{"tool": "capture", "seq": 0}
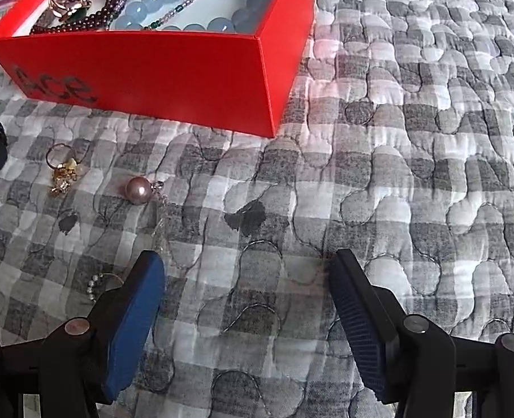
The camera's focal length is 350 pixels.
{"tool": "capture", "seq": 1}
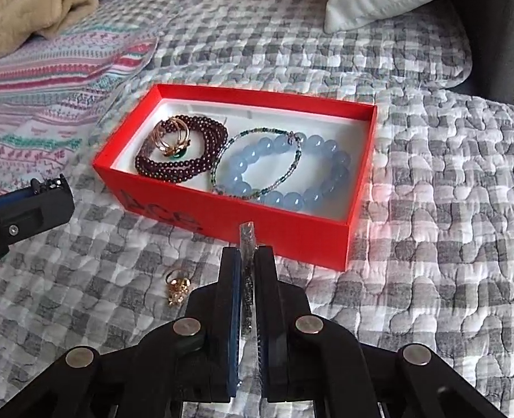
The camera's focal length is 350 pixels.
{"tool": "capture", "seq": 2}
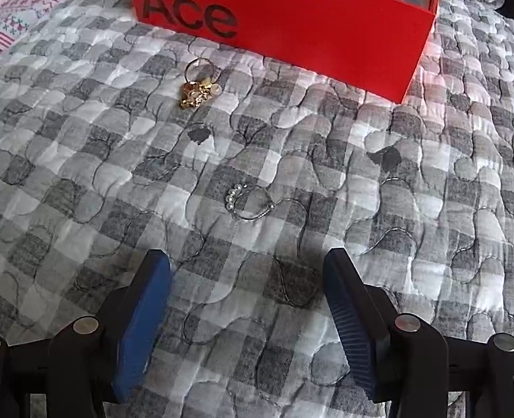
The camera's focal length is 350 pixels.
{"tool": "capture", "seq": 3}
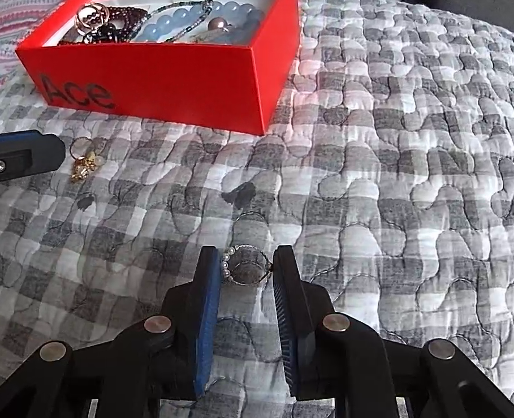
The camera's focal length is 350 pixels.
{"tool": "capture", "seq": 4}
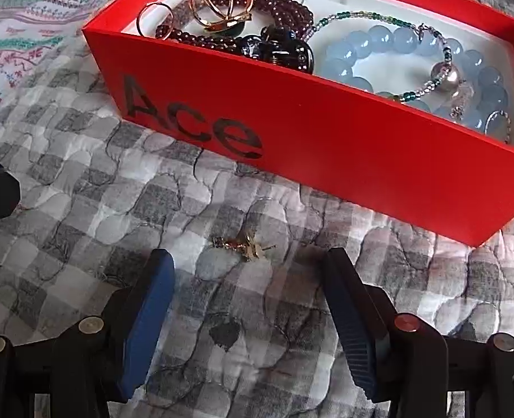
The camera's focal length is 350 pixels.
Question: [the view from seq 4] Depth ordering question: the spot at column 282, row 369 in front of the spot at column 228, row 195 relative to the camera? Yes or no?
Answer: Yes

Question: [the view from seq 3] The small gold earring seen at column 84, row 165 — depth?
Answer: 7.4 inches

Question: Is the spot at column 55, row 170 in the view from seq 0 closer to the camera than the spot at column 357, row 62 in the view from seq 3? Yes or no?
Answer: Yes

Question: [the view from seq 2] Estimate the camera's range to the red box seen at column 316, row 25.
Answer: 6.0 inches

